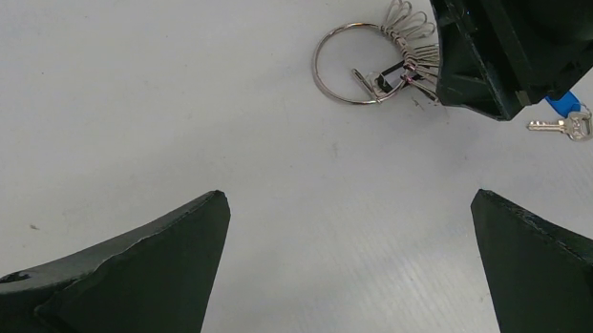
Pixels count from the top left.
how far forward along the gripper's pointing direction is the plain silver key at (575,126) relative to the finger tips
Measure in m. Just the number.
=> 0.149
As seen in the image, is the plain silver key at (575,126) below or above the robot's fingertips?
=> above
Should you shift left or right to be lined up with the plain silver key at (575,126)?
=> right
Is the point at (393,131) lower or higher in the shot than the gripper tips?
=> higher
